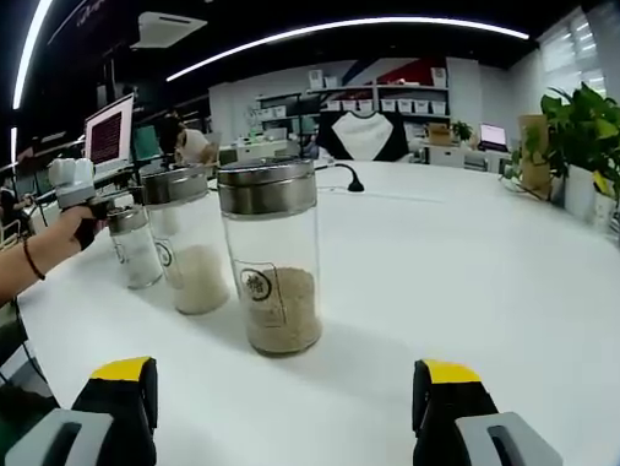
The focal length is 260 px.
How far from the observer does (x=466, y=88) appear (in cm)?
358.3

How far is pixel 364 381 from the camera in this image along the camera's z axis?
13.4 centimetres

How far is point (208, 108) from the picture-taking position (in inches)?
218.30

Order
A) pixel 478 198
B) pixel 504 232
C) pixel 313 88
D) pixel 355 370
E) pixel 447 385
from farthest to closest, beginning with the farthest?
pixel 313 88
pixel 478 198
pixel 504 232
pixel 355 370
pixel 447 385

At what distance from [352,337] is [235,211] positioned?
0.388 ft

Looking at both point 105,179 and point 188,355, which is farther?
point 105,179

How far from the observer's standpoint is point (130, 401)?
2.25 inches

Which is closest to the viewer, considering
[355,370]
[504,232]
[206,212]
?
[355,370]

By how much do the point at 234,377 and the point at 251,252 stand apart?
8.4 cm

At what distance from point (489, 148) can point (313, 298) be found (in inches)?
126.03

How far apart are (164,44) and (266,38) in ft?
5.308

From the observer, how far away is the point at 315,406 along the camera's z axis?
0.121 meters

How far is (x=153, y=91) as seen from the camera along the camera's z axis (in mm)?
1658

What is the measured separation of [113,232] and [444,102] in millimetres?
5117

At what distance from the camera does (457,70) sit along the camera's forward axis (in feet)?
11.582

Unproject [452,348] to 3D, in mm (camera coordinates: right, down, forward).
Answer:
(102, 79, 149)

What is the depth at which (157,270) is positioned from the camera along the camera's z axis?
0.248 meters

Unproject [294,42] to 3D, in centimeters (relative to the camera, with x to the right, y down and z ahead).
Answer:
(-21.2, -399.2, 432.5)

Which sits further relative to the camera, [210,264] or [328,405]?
[210,264]

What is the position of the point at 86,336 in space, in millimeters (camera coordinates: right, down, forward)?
(-204, 94, 156)

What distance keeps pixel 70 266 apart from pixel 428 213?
0.614 m

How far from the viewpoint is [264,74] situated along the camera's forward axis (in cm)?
496.4

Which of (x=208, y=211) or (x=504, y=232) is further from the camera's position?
(x=504, y=232)
